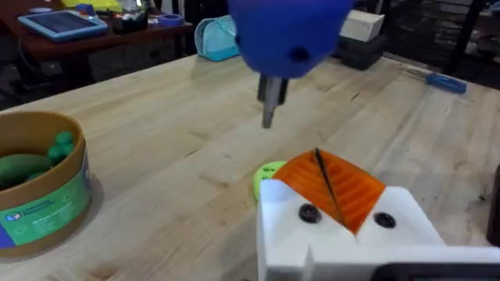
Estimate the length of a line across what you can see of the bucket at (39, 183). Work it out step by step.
Real size ≈ 15.1 cm
Edges: (45, 112), (45, 248)
Apparent size = 248 - 112 = 136 px
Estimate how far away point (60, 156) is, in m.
0.290
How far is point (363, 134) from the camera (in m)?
0.512
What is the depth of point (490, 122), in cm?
58.4
